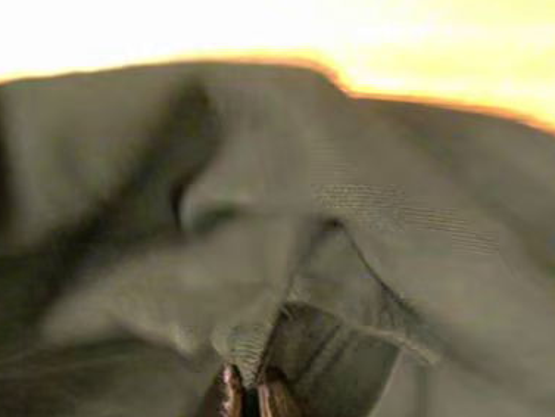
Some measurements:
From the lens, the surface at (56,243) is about 20.2 cm away.
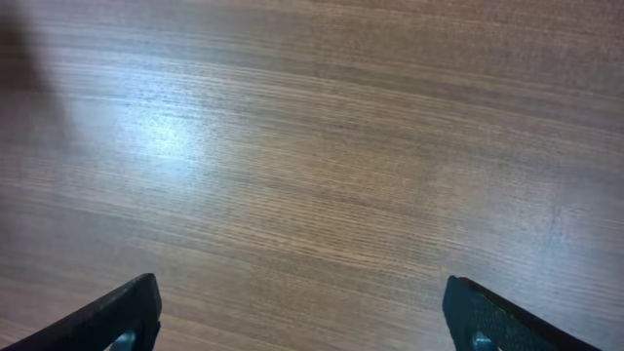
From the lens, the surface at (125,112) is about 29.2 cm away.
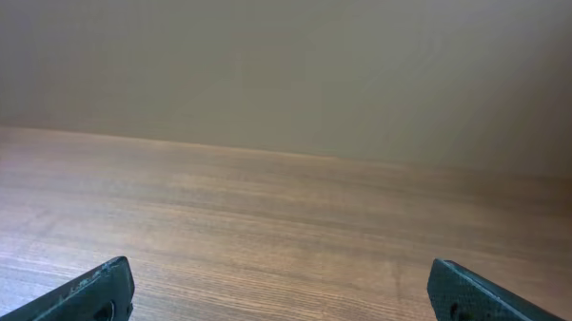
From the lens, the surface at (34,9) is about 60.3 cm away.
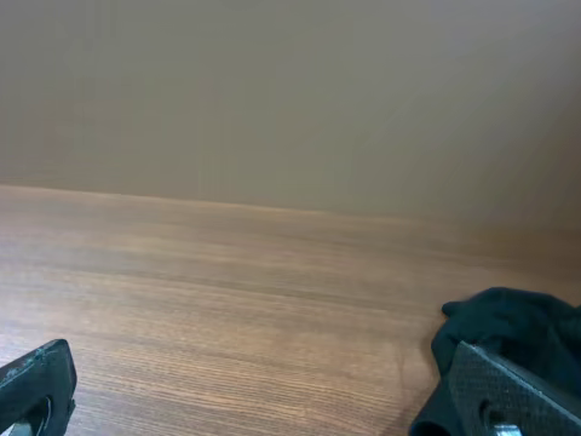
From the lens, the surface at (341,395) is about 31.2 cm away.
